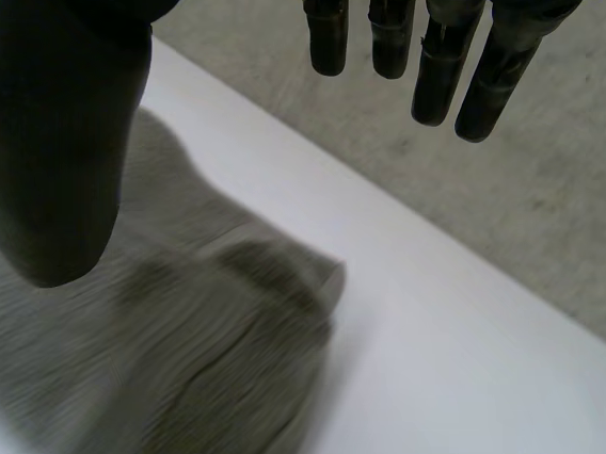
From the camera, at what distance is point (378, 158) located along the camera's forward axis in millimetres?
638

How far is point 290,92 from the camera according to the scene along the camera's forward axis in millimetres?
666

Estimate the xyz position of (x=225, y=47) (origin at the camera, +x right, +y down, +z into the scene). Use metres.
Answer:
(-0.127, -0.296, 0.691)

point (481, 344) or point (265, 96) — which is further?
point (265, 96)

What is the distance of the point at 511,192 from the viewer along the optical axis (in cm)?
57.4

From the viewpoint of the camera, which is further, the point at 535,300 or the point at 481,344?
the point at 535,300

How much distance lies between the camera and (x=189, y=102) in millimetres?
562

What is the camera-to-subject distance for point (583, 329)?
57.0cm

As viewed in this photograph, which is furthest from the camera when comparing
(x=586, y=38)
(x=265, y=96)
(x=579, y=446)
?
(x=265, y=96)

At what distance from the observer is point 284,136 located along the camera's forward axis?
2.085ft

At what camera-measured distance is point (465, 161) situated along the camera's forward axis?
58.8 centimetres

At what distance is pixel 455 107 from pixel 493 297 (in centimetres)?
26.1

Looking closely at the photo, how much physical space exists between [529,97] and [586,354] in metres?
0.33

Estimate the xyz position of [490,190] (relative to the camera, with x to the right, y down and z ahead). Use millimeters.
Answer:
(263, -52, 585)

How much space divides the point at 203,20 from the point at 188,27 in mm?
32

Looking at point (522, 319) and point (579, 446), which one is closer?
point (579, 446)

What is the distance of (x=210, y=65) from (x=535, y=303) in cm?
62.1

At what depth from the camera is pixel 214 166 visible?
17.70 inches

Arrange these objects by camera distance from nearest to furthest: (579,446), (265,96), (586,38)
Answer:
(579,446)
(586,38)
(265,96)

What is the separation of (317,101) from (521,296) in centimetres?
40.7

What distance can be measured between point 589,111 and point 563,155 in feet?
0.19

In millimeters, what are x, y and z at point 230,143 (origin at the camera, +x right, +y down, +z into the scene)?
(-88, -103, 519)

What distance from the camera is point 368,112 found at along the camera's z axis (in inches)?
24.62
